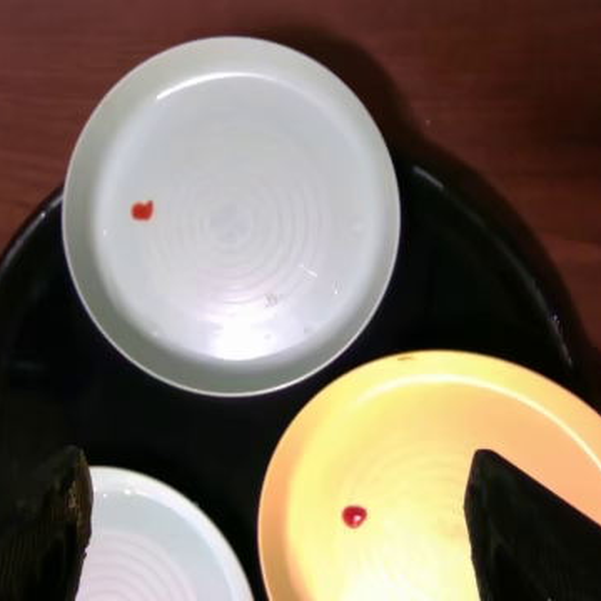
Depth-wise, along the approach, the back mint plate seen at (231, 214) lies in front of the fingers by 9 inches.
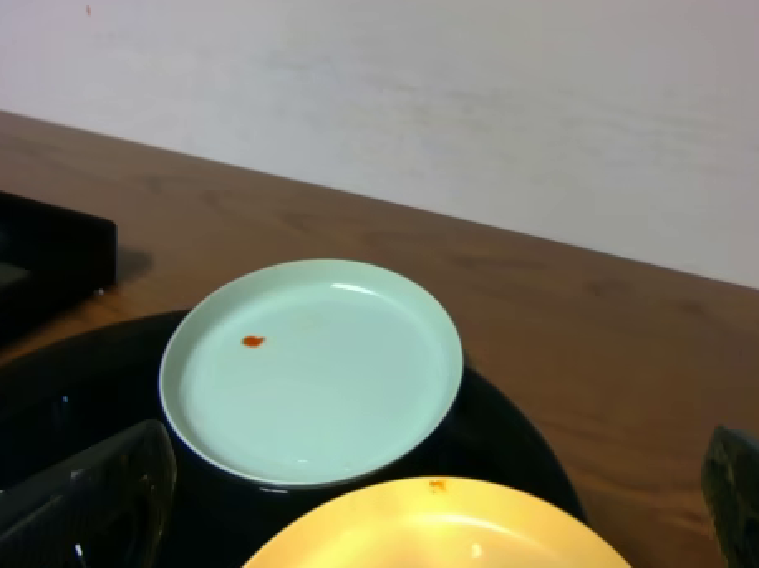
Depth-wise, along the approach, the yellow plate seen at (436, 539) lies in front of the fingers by 4 inches.
